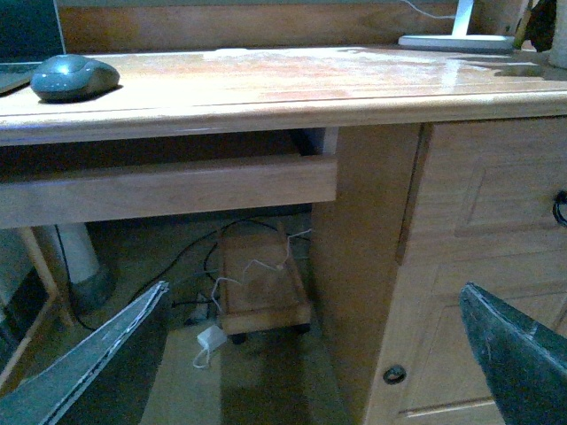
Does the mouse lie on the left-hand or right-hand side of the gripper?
left
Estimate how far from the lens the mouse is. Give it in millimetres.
320
